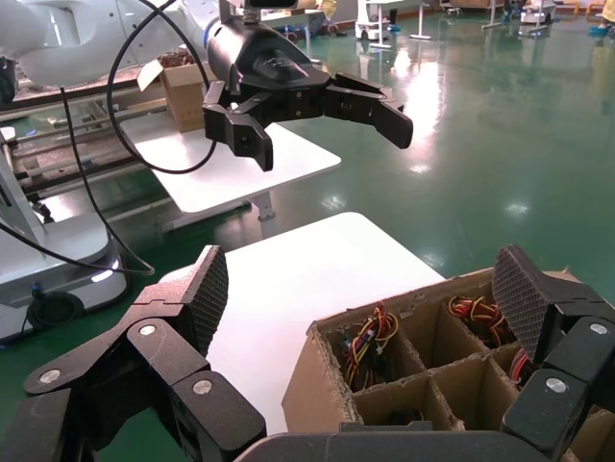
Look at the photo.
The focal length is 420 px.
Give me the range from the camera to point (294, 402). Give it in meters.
Around 0.500 meters.

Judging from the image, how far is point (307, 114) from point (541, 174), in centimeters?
Around 246.8 centimeters.

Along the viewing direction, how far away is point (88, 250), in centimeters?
Around 164.2 centimeters.

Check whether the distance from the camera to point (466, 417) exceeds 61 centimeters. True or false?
False.

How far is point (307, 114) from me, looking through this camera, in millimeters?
Around 356 millimeters.

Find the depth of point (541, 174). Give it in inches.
Around 94.0 inches.

